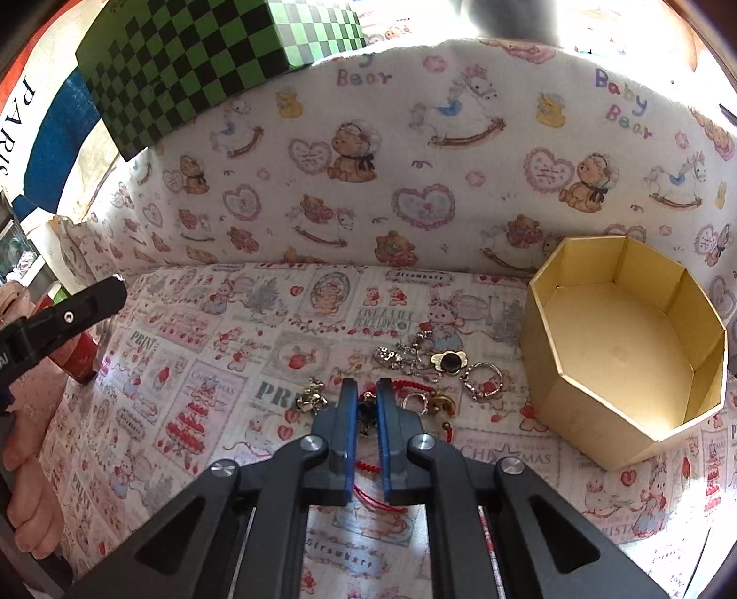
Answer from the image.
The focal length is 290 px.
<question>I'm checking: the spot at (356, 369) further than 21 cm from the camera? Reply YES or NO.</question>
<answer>NO</answer>
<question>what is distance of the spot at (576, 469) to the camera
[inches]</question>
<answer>3.4</answer>
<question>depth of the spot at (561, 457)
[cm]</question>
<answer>9.3</answer>
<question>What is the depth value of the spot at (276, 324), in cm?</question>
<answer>18.7</answer>
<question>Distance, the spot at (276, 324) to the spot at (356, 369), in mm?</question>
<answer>69</answer>
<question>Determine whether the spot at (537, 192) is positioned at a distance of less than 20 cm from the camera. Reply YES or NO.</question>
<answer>YES</answer>
